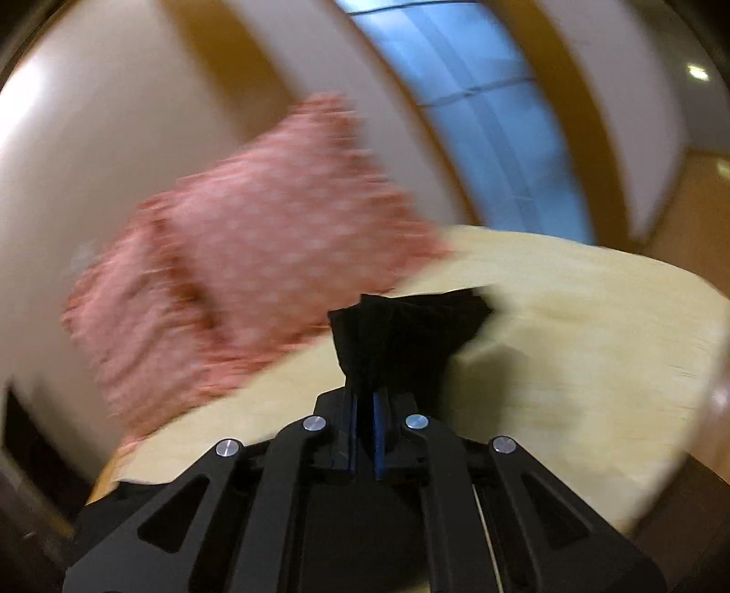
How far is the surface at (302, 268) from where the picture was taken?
The camera is 17.3 inches from the surface at (302, 268).
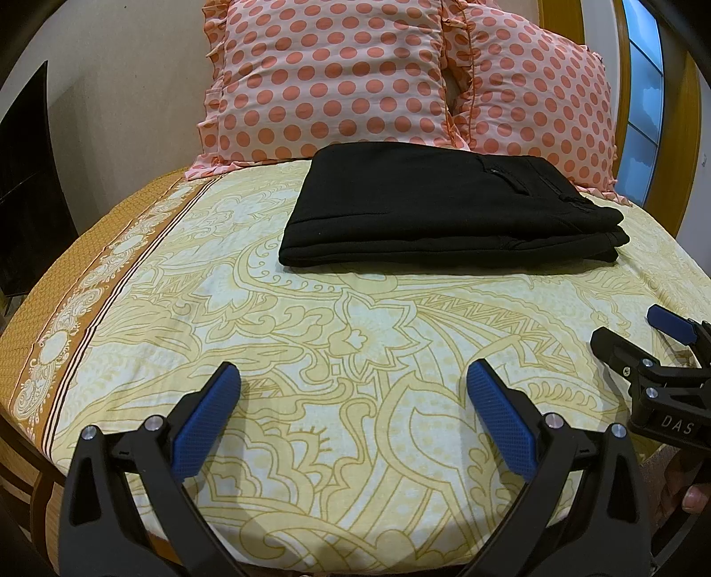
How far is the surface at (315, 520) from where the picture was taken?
The camera is 2.8 inches from the surface at (315, 520).
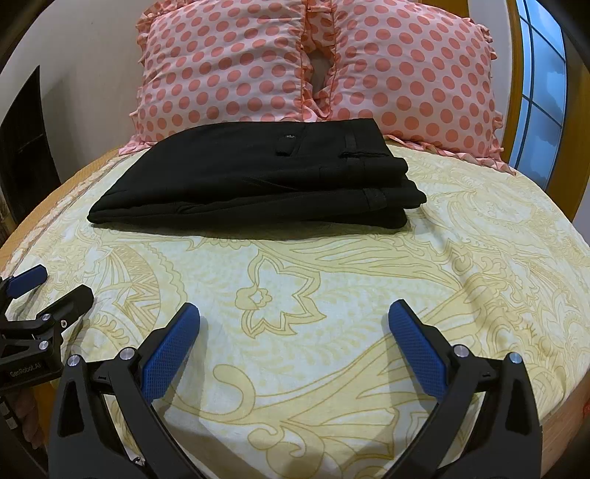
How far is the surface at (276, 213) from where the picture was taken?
The camera is 6.1 inches from the surface at (276, 213).
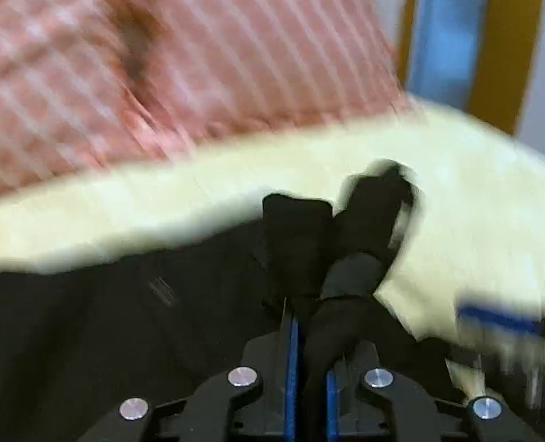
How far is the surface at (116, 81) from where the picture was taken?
The camera is 16.6 inches from the surface at (116, 81).
